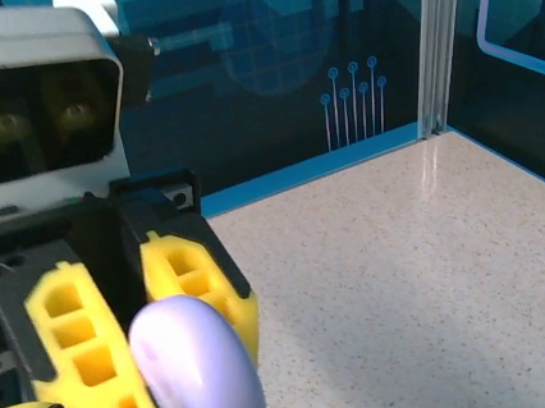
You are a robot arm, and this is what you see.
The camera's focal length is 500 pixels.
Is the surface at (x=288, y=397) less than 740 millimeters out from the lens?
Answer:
yes
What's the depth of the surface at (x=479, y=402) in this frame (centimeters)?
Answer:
44.6 centimeters
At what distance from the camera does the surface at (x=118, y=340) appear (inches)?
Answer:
5.5 inches
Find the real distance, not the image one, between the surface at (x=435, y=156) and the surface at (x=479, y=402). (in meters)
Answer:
0.461 meters
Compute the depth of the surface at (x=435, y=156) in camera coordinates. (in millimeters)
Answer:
816 millimeters
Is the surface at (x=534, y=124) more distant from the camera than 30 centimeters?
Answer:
yes
